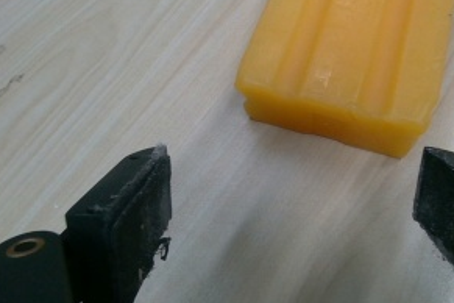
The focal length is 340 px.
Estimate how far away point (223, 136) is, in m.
0.15
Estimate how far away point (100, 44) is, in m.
0.18
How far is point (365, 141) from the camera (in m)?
0.14
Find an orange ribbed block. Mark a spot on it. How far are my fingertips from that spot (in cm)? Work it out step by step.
Where the fingertips would meet: pixel (292, 167), depth ~ 11.4 cm
Orange ribbed block: pixel (340, 78), depth ~ 12.6 cm
Forward = object depth - fingertip depth = 12.6 - 11.4 = 1.2 cm
Right of the fingertips ~ 1.9 cm
Down from the fingertips ~ -3.2 cm
Straight-line distance = sqrt(forward**2 + right**2 + down**2) = sqrt(1.2**2 + 1.9**2 + (-3.2)**2) = 3.9 cm
